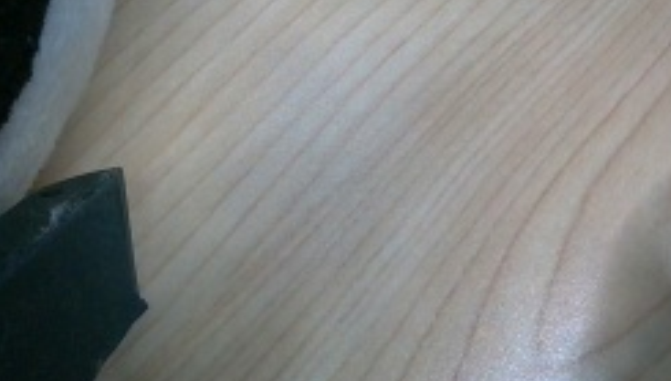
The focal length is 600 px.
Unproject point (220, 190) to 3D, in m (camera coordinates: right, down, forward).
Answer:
(-0.020, 0.000, 0.106)

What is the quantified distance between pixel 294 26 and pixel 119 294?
2.55 inches

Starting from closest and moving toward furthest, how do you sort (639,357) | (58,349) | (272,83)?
(58,349) < (639,357) < (272,83)

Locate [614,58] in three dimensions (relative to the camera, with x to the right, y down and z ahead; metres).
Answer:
(0.055, -0.026, 0.115)

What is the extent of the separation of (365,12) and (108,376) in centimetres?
8.2

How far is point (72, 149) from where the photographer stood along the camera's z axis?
0.110 m

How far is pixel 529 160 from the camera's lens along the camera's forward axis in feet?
0.350

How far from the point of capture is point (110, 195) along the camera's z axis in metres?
0.079

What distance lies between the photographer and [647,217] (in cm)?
10.1

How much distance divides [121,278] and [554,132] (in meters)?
0.078

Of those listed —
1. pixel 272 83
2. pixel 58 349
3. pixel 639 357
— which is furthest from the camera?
pixel 272 83

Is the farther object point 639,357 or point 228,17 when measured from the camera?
point 228,17

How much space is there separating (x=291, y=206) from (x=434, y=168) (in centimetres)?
2.6

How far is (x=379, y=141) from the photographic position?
0.109 meters

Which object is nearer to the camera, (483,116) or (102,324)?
(102,324)

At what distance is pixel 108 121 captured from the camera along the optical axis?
4.43 inches

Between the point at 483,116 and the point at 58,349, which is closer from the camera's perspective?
the point at 58,349

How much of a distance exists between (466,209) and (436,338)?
0.075 ft

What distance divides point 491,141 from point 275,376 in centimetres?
5.6

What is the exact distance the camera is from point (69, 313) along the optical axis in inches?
2.77

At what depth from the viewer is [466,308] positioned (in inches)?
3.78

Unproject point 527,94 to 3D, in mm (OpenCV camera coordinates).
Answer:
(37, -18, 112)

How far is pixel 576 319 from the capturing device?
9.5 centimetres
